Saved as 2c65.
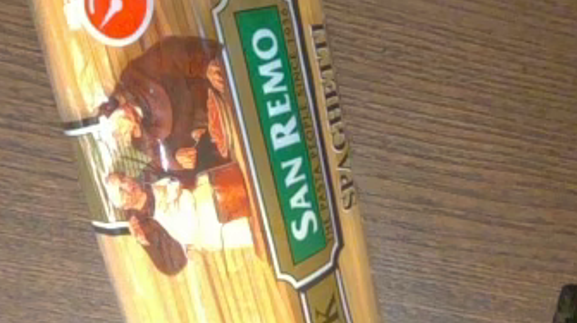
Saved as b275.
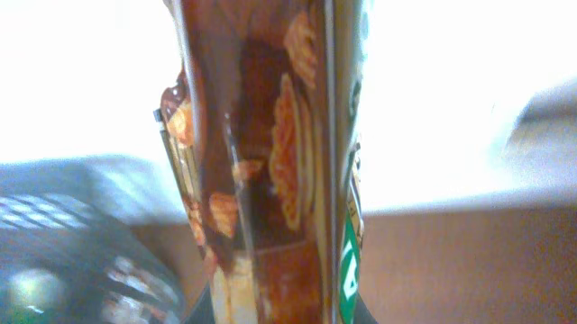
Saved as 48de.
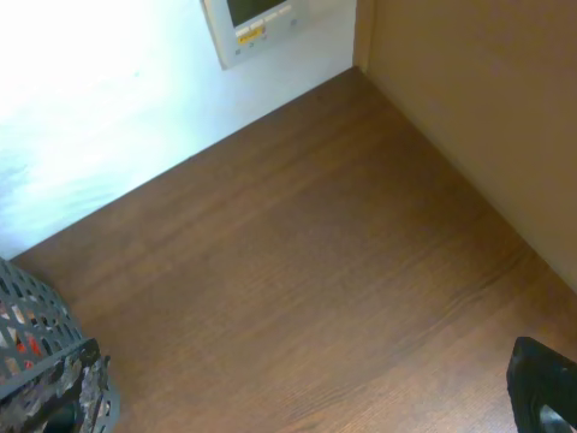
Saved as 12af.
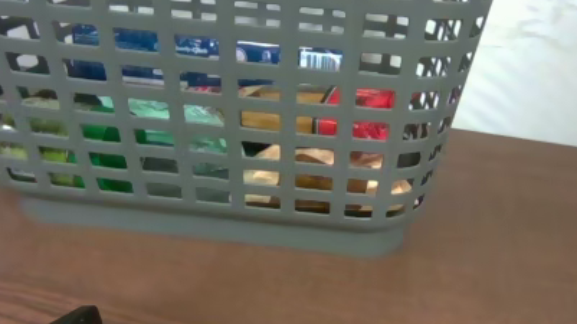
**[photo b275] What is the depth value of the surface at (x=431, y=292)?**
The camera is 42.7 cm from the surface at (x=431, y=292).

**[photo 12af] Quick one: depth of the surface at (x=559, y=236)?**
About 40.0 cm from the camera.

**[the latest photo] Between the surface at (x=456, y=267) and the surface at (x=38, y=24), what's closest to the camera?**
The surface at (x=38, y=24).

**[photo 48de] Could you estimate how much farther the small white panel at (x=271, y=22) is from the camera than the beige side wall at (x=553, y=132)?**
8.1 cm more distance.

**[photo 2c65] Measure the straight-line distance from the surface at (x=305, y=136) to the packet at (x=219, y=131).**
About 2.5 cm apart.

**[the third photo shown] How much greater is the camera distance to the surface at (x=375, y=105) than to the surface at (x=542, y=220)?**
Something like 15.8 cm.

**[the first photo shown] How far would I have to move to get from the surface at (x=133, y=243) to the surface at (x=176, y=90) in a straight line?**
I'd say 4.3 cm.

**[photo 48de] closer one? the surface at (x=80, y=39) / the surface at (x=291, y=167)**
The closer one is the surface at (x=80, y=39).

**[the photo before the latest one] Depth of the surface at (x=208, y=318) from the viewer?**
52.4 cm from the camera.

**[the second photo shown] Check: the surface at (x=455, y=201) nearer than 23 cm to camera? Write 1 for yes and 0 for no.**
0

